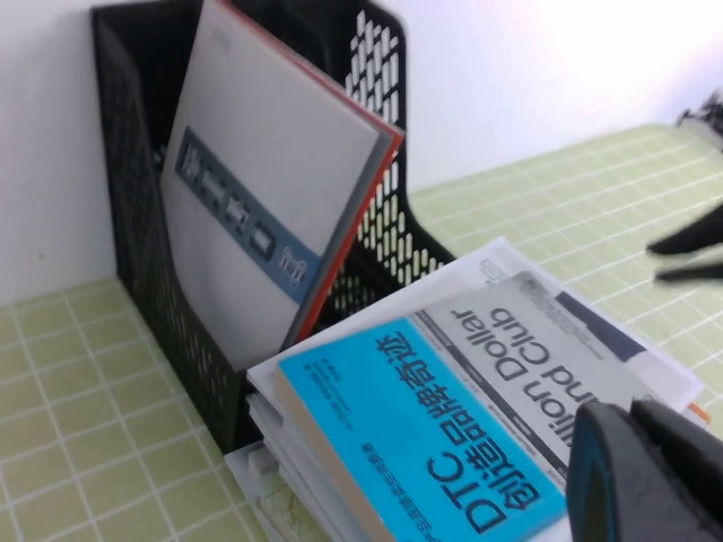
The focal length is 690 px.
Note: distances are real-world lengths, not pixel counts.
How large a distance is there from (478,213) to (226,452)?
0.483 m

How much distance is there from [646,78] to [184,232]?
79.0 cm

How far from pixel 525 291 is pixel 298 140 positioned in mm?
223

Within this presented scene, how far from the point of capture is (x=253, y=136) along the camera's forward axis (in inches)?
20.81

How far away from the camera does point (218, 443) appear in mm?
586

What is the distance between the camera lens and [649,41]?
3.297 feet

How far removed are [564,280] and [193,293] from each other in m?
0.445

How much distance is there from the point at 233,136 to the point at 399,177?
0.633ft

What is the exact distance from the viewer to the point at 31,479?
0.539m

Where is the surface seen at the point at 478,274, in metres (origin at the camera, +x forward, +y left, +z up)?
(0.603, -0.101, 0.003)

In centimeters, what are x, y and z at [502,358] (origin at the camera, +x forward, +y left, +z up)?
(50.3, -10.2, -5.9)

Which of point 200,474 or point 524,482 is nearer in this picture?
point 524,482

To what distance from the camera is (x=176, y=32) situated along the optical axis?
58.3cm

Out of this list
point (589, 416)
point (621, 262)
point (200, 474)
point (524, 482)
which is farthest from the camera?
point (621, 262)

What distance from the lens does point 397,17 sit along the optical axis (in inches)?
23.92

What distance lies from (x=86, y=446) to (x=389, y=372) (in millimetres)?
272

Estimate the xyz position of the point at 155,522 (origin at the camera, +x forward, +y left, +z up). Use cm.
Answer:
(52.7, 15.8, -18.6)

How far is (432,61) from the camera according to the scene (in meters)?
0.784

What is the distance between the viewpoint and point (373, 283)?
27.64 inches

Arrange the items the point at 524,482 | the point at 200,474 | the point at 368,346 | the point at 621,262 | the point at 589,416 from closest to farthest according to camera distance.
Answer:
the point at 589,416 → the point at 524,482 → the point at 368,346 → the point at 200,474 → the point at 621,262

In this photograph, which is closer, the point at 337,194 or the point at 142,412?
the point at 337,194

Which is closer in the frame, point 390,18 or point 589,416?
point 589,416

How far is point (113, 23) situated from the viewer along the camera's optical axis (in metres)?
0.550
